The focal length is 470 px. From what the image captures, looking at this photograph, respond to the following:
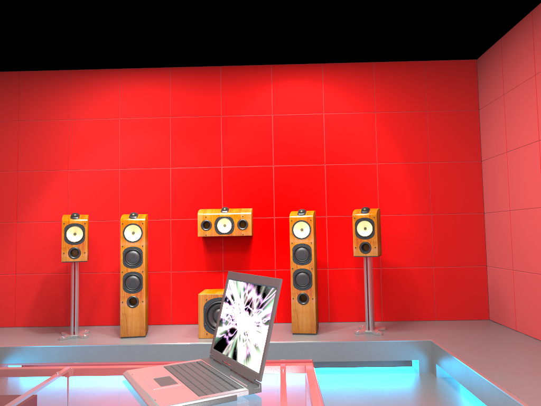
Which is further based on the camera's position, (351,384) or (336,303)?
(336,303)

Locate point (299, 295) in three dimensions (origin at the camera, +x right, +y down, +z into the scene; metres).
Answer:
(0.24, 0.78, 3.92)

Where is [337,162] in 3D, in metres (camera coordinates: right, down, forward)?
(0.65, -0.40, 4.52)

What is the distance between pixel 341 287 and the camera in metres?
4.44

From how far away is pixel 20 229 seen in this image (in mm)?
4539

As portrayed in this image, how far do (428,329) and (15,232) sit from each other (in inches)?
155

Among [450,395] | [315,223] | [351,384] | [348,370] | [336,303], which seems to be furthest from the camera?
[336,303]

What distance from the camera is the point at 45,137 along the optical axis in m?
4.60

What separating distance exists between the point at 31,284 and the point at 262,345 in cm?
402

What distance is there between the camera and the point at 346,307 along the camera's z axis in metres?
4.43

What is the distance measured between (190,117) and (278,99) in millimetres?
868

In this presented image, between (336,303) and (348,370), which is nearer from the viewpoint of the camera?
(348,370)

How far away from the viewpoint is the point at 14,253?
4526mm

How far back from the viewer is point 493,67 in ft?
13.8

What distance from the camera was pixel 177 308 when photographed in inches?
176

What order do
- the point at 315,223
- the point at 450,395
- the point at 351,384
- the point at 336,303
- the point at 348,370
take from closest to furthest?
the point at 450,395, the point at 351,384, the point at 348,370, the point at 315,223, the point at 336,303

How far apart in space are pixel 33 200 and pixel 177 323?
185cm

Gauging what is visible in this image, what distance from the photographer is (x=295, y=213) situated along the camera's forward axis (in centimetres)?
401

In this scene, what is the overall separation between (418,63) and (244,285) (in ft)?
12.7

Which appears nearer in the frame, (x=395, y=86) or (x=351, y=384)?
(x=351, y=384)

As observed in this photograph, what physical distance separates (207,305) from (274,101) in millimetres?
2047

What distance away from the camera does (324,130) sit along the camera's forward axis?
454 centimetres

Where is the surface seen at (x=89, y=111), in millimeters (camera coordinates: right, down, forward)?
(-1778, -896, 4604)
